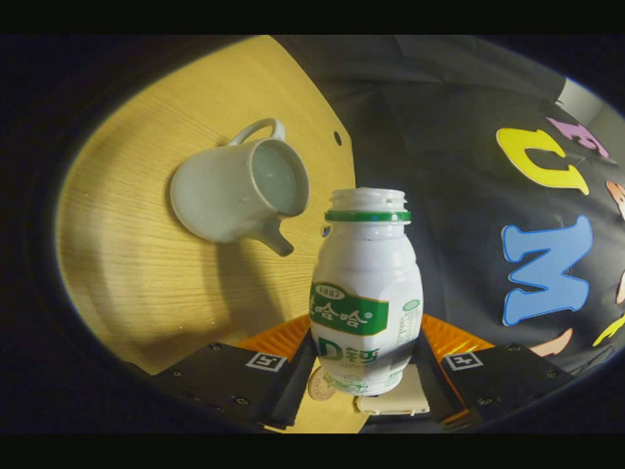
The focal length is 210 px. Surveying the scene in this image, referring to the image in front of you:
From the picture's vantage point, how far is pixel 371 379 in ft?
0.29

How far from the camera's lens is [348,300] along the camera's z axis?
83 mm

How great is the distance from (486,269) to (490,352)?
0.47 m

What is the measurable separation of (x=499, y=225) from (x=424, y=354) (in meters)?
0.52

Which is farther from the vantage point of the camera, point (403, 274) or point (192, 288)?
point (192, 288)

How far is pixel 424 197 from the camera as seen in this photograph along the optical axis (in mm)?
518

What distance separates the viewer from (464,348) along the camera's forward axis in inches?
2.74

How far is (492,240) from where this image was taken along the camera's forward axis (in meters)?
0.39

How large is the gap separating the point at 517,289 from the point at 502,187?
0.31 meters

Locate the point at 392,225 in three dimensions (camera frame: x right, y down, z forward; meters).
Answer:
(0.033, -0.005, 0.085)

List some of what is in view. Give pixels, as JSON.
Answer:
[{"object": "pale ceramic teapot", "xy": [237, 189]}]

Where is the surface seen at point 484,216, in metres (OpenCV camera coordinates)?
(0.424, -0.065, 0.412)

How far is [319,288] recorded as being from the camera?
0.306 ft

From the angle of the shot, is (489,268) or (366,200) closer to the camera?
(366,200)

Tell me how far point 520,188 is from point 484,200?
131 mm

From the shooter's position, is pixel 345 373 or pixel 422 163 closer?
pixel 345 373

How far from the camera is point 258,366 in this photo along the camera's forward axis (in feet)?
0.23

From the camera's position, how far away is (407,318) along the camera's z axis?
0.280 feet
